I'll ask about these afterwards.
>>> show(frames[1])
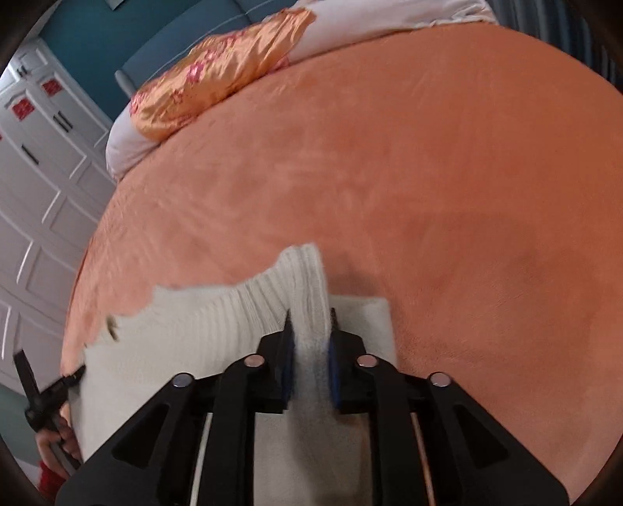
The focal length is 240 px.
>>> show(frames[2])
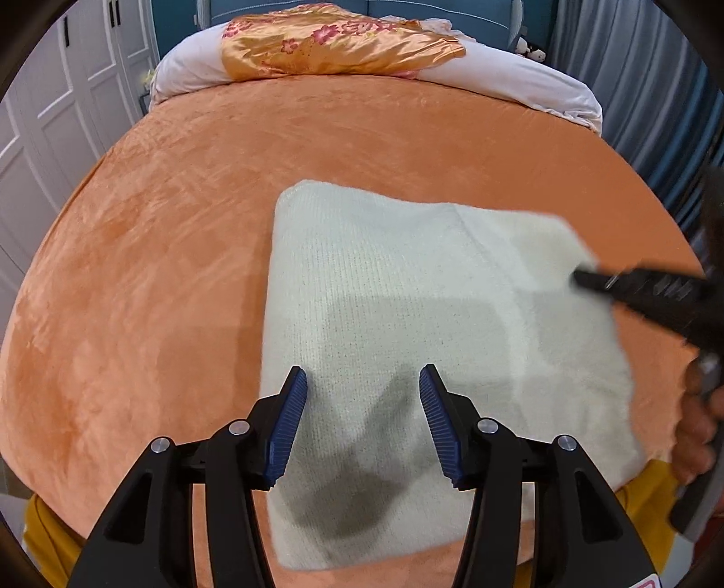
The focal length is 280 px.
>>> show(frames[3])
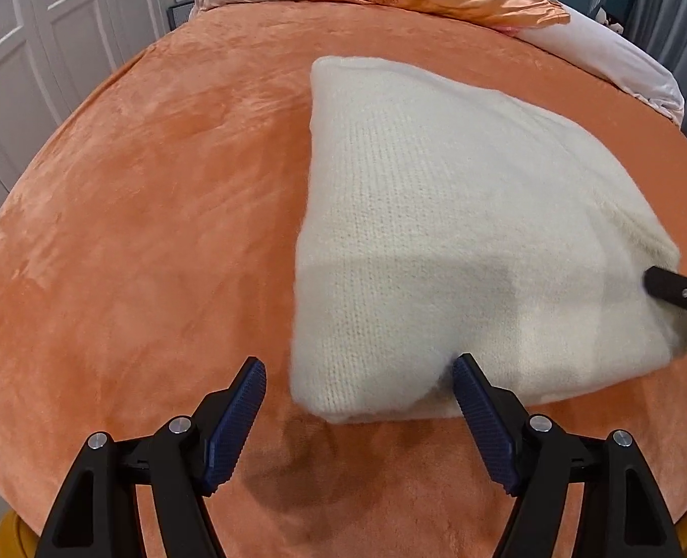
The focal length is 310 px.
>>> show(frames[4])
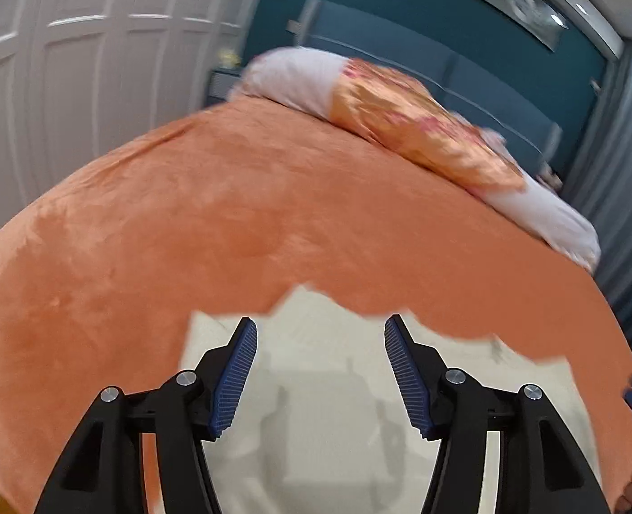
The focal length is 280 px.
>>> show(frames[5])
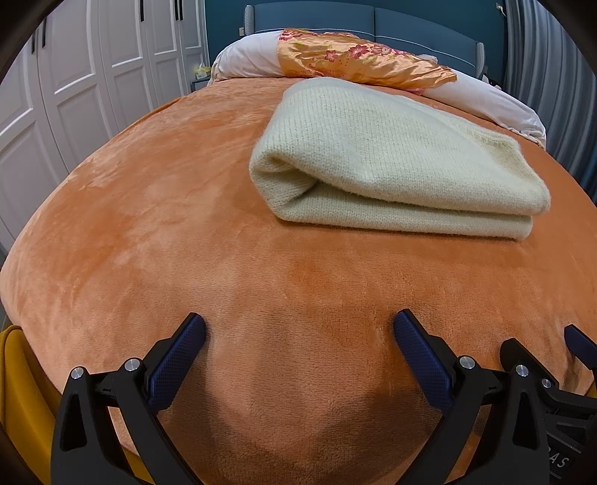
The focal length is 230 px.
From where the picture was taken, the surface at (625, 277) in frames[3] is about 113 mm away.
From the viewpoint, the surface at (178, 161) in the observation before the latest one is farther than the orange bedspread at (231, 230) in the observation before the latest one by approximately 74 mm.
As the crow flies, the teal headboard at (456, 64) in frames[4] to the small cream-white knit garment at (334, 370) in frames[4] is 1825 mm.
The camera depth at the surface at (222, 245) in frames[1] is 221 mm.
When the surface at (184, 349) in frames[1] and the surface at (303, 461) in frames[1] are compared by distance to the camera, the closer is the surface at (303, 461) in frames[1].
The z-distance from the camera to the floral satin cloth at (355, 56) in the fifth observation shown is 632 mm.
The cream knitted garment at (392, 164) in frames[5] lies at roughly 119 mm from the camera.
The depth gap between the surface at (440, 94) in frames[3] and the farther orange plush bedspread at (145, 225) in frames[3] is 34 mm.
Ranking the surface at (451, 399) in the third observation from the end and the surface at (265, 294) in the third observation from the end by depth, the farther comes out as the surface at (265, 294) in the third observation from the end.
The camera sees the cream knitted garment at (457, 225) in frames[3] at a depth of 108 mm.
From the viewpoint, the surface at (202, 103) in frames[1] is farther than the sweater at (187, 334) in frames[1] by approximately 455 mm.
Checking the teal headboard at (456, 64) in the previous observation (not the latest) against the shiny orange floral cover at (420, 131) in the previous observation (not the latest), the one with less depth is the shiny orange floral cover.
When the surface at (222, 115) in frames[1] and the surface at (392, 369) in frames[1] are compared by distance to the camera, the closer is the surface at (392, 369) in frames[1].
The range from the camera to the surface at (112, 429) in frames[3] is 120 mm.
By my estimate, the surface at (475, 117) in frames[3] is 149 mm from the camera.
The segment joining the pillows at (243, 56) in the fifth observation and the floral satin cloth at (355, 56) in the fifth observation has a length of 470 mm.
